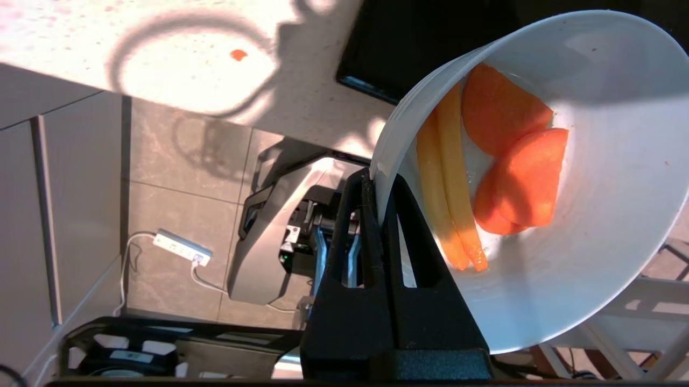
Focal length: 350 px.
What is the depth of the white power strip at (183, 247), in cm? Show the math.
Real size: about 21.3 cm
Opposite edges: (155, 235), (209, 259)
Size in the image = sqrt((209 - 155)^2 + (259 - 235)^2) = 59 px
Depth = focal length * real size / size in the image = 350 * 21.3 / 59 = 126.4 cm
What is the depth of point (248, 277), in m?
1.13
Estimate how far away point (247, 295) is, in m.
1.17
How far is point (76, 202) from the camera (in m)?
0.88
